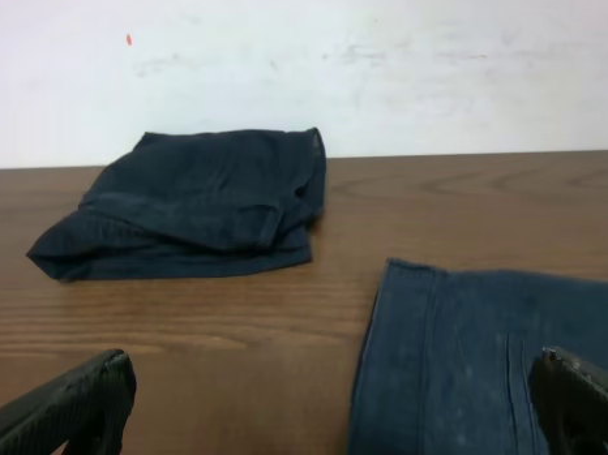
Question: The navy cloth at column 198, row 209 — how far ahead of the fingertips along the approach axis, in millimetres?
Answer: 277 millimetres

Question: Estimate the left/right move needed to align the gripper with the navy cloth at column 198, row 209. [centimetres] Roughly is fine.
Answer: 12 centimetres to the left

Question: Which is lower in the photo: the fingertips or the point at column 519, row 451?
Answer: the point at column 519, row 451

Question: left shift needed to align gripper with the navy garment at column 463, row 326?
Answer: nope

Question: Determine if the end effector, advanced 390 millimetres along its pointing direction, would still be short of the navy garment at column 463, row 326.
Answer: nope

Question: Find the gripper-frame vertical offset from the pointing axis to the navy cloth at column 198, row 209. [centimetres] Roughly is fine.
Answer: 9 centimetres down

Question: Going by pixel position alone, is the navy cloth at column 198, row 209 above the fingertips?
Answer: yep

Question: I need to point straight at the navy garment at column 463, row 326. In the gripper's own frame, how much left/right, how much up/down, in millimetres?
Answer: 98 millimetres to the right / 141 millimetres down

